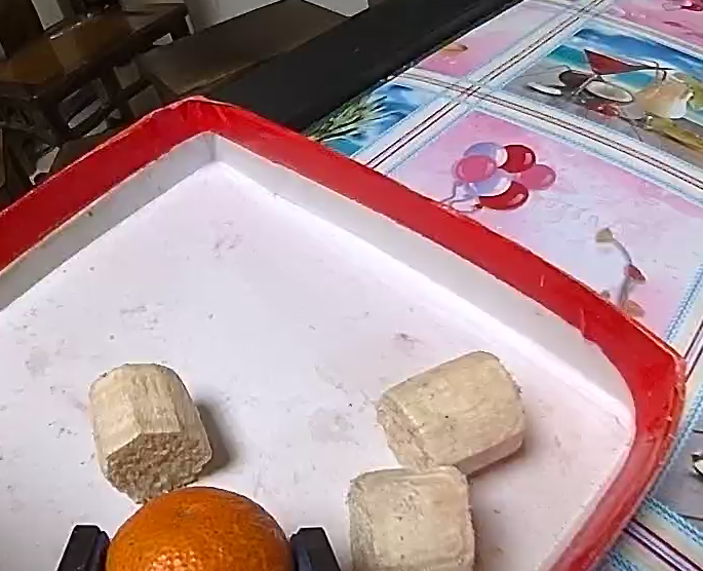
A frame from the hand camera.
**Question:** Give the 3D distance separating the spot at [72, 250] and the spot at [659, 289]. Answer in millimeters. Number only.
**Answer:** 212

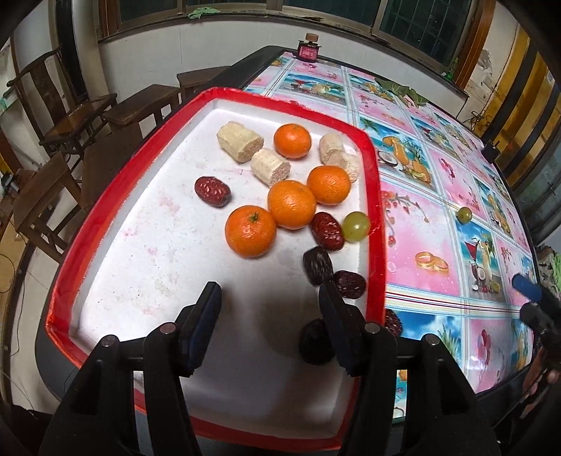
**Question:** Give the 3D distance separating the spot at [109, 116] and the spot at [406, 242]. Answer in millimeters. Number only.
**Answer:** 1189

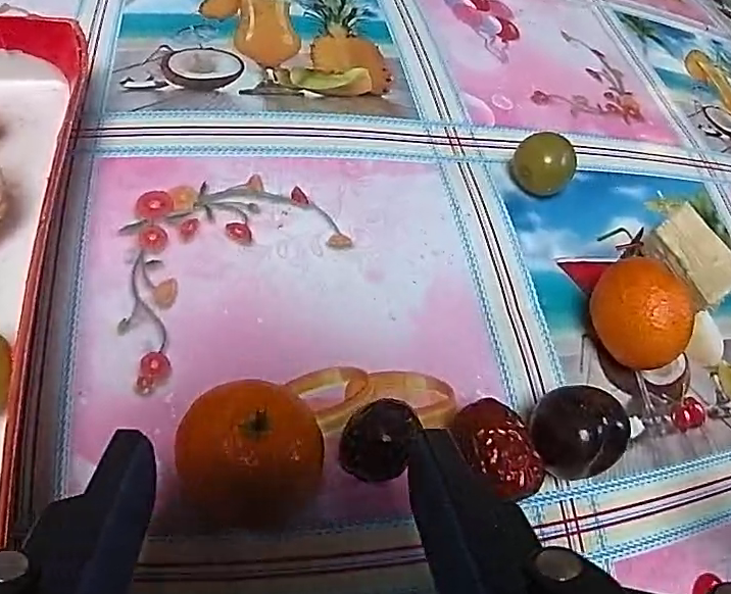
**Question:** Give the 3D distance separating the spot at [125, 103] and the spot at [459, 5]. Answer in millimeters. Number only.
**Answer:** 188

